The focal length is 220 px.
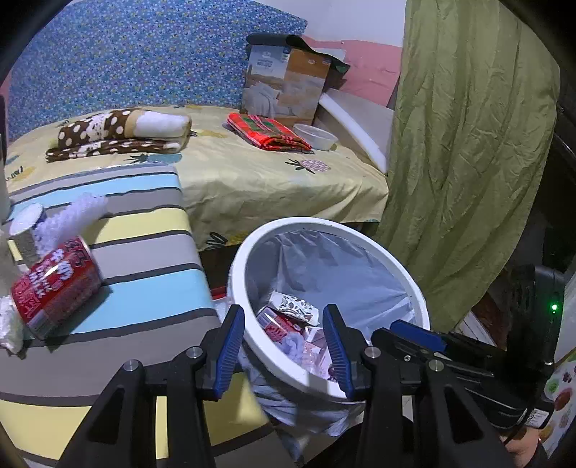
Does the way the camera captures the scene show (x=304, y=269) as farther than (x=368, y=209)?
No

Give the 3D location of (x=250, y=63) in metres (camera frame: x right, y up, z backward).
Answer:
(-0.214, 1.129, -0.954)

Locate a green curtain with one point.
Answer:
(468, 143)

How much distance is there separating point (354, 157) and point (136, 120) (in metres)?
0.965

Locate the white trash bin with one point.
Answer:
(342, 276)

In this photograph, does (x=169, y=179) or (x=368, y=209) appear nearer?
(x=169, y=179)

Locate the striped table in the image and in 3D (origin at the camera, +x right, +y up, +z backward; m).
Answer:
[144, 259], at (-0.136, -0.006, -0.183)

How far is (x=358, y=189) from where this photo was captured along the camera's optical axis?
761mm

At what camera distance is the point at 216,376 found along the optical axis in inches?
2.68

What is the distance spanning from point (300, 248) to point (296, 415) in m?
0.225

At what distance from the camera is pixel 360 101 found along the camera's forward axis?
92.8 centimetres

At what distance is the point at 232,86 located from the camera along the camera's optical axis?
3.569 ft

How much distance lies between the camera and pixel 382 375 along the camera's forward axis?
6.3cm

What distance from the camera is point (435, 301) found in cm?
88.8

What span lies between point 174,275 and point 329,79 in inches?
55.99

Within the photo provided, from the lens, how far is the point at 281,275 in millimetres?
339

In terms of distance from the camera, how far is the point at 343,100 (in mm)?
1008

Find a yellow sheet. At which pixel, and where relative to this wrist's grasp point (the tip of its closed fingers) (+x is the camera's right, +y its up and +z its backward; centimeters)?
(252, 179), offset (-8.5, 22.1, -41.5)

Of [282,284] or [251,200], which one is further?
[251,200]

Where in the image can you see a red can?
[56,284]

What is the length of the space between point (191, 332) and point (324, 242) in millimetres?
232

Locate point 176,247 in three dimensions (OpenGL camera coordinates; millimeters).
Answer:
(-112, 5, -207)
